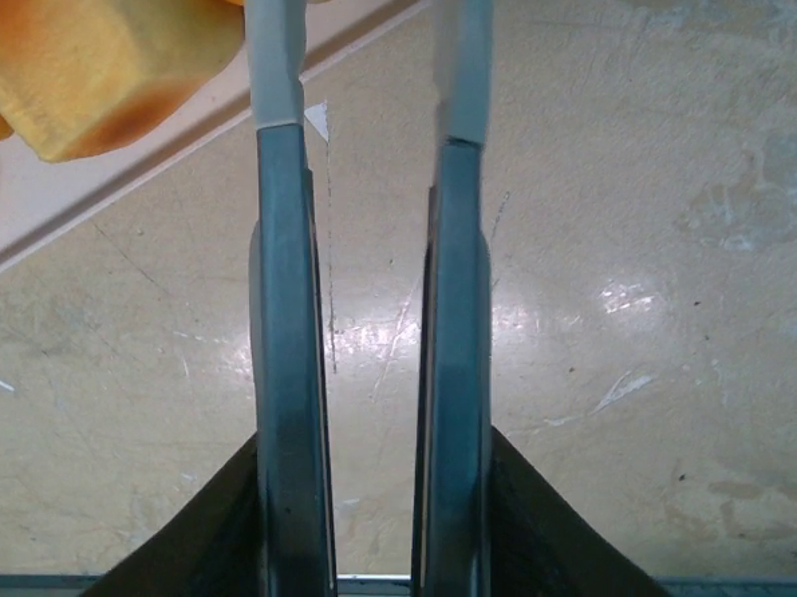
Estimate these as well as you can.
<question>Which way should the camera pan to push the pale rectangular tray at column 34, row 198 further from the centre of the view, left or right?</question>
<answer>right</answer>
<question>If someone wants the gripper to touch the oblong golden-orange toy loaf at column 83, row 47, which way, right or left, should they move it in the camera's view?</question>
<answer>left</answer>
